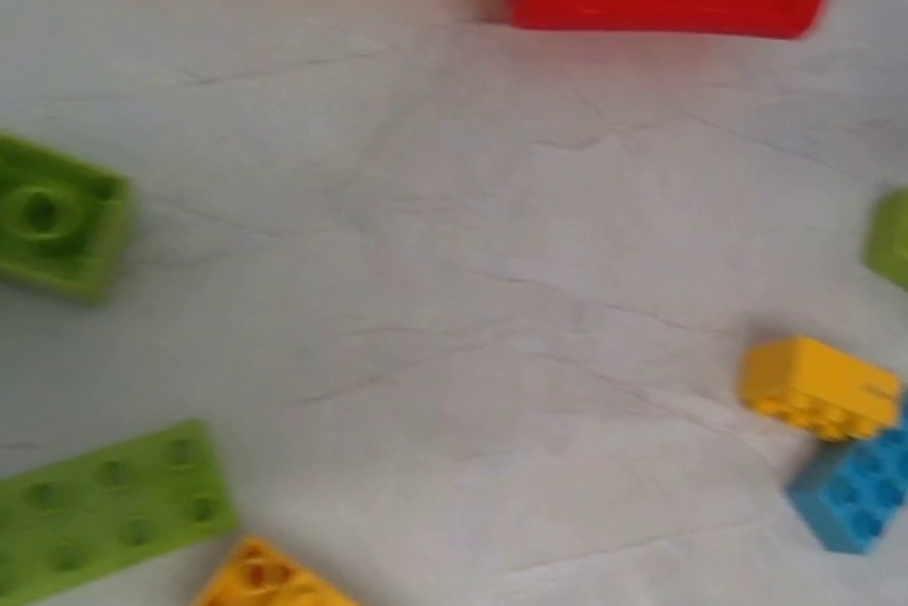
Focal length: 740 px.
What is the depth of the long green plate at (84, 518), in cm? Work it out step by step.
Physical size ≈ 3.0 cm
Edge pixels: (68, 460), (107, 574)
Size in pixels = √((107 - 68)² + (574 - 460)²) = 120 px
Depth = focal length × physical size / size in pixels = 740 × 3.0 / 120 = 18.5 cm
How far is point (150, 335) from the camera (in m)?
0.20
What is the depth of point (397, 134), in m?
0.24
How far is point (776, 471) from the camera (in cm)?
28.1
